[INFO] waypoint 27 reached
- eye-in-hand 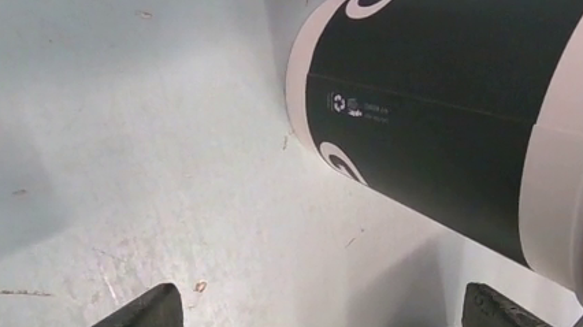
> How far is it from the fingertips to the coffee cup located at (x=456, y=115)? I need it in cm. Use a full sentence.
The separation between the fingertips and the coffee cup located at (x=456, y=115) measures 5.6 cm.
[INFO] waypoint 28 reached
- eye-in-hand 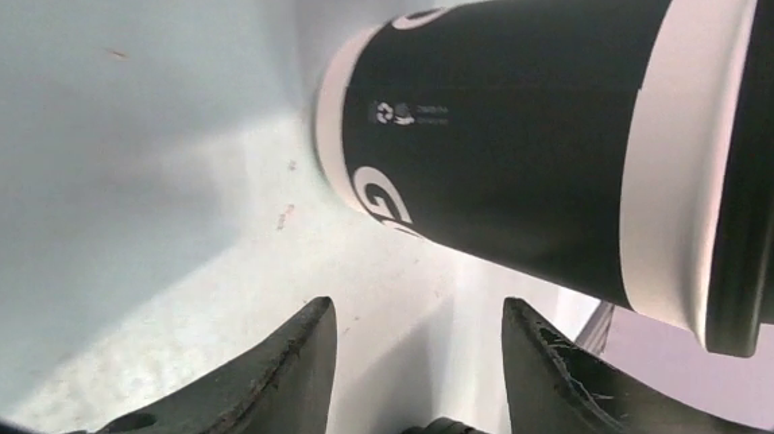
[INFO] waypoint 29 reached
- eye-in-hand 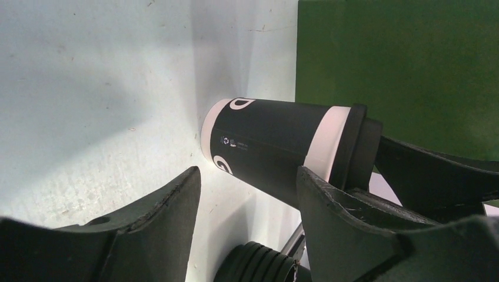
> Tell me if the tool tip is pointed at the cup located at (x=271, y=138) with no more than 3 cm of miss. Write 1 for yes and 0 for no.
1
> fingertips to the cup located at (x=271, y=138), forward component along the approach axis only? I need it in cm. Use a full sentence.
For the fingertips to be even with the cup located at (x=271, y=138), the arm must advance 2.8 cm.
